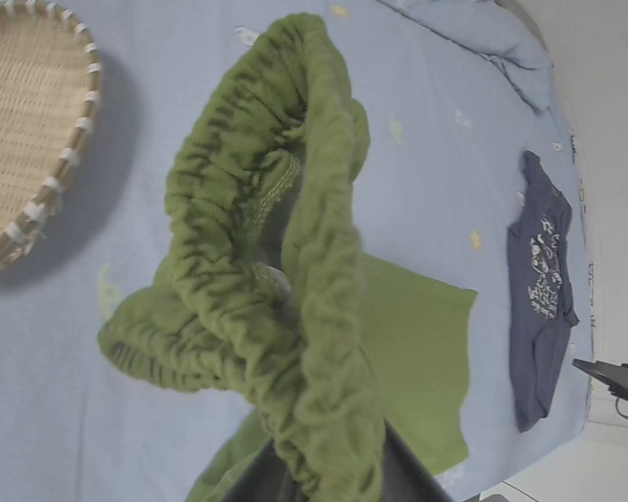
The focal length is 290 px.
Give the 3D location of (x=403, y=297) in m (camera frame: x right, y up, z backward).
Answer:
(0.110, -0.056, -0.343)

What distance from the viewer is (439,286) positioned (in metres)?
0.37

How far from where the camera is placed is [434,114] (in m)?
0.46

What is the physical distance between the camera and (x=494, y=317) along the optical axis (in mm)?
439

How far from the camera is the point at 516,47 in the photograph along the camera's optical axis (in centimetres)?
59.6

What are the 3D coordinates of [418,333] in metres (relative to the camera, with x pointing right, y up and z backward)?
(0.132, -0.104, -0.346)

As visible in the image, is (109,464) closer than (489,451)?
Yes

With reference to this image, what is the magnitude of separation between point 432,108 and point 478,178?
0.499ft

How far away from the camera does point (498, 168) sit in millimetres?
524

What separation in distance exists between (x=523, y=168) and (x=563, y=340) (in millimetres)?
437

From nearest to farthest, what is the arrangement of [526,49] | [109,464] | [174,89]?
[109,464]
[174,89]
[526,49]

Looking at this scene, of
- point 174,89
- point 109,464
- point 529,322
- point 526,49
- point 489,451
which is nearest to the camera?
point 109,464

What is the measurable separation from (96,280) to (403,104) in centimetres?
47.1

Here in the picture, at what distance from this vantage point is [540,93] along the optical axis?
26.03 inches

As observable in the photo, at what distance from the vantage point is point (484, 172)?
19.44 inches

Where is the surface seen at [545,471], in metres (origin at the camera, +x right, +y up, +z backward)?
(0.561, -0.534, -0.457)

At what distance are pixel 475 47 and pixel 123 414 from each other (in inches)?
37.29

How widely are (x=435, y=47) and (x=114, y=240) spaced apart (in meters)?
0.67

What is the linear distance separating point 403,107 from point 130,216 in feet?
1.34

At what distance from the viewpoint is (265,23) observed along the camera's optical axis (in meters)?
0.35

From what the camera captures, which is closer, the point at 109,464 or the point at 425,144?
the point at 109,464

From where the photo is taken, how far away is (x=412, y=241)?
38.2 cm

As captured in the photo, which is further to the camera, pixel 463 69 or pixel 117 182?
pixel 463 69
